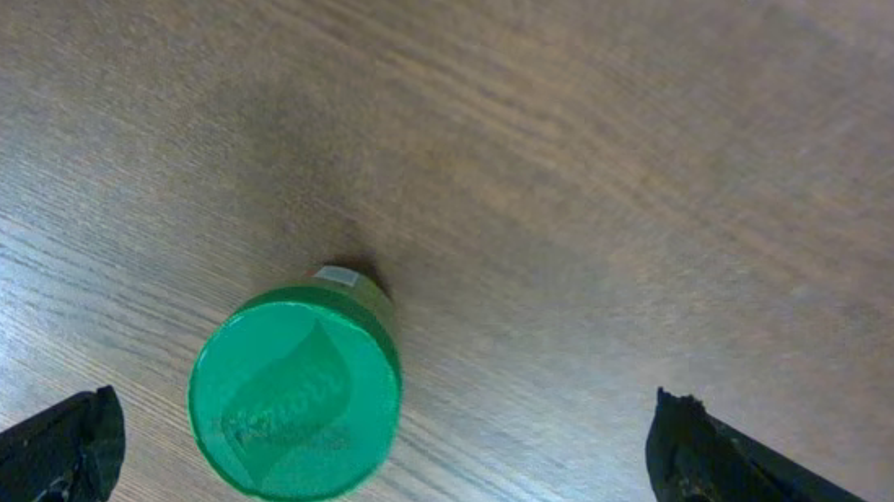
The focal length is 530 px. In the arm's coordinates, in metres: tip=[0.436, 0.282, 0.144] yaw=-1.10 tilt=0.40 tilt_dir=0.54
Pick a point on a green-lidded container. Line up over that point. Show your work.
Green-lidded container: pixel (295, 383)
Going straight down, the gripper lands at: (378, 343)
Offset right in the image ≈ -0.026 m
Offset up in the image ≈ -0.013 m
Image right, in the arm's axes = (cos(yaw), sin(yaw)) = (cos(-1.10), sin(-1.10)) = (0.454, -0.891)
Image up, in the arm's axes = (-sin(yaw), cos(yaw)) = (0.891, 0.454)
Move = offset right × image right + offset up × image up = -0.026 × (0.454, -0.891) + (-0.013) × (0.891, 0.454) = (-0.023, 0.017) m
New position = tip + move = (0.436, 0.282) + (-0.023, 0.017) = (0.413, 0.299) m
Distance to move = √((-0.023)² + 0.017²) = 0.029 m
Lined up before moving (within 0.02 m)? 0.029 ≥ 0.02, so no
